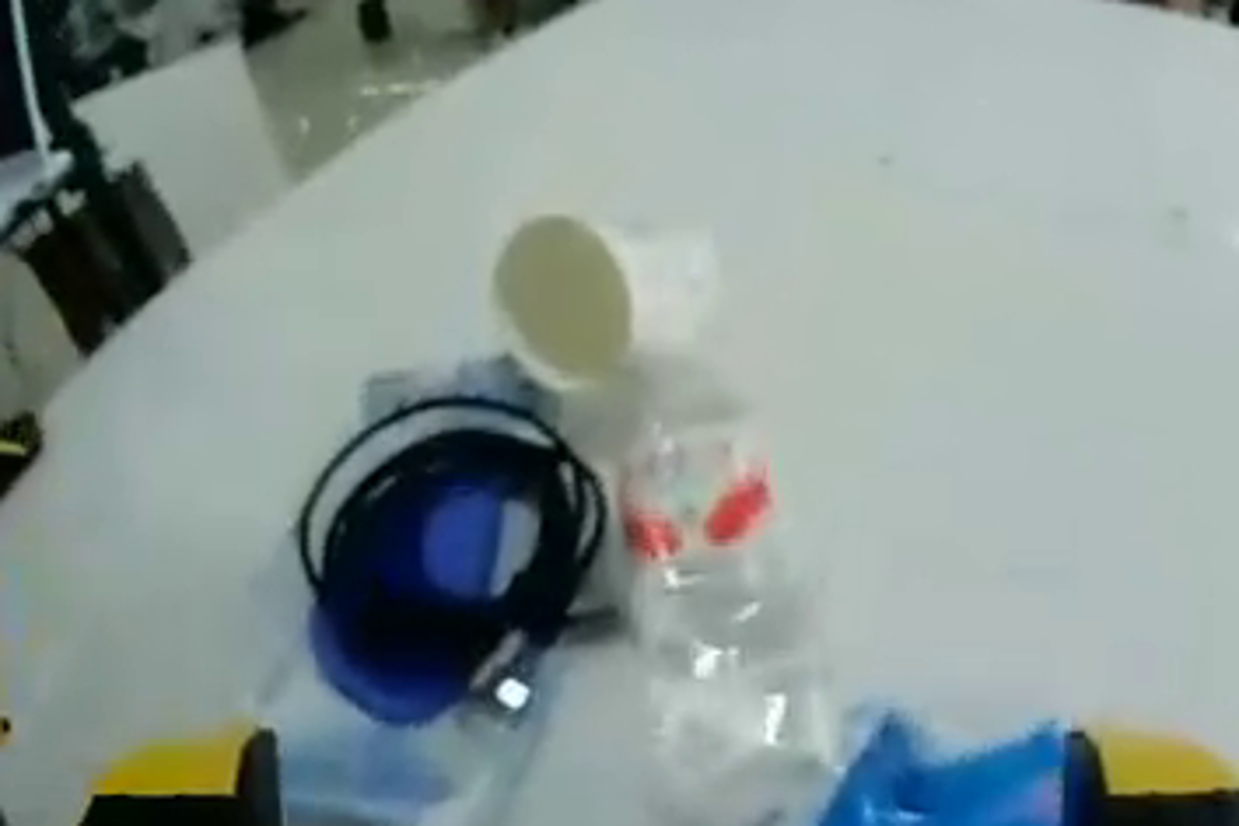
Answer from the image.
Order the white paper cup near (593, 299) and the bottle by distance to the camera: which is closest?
The closer one is the bottle.

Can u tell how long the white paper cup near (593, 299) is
Maybe 8.8 centimeters.

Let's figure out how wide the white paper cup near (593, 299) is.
5.8 centimeters or so.

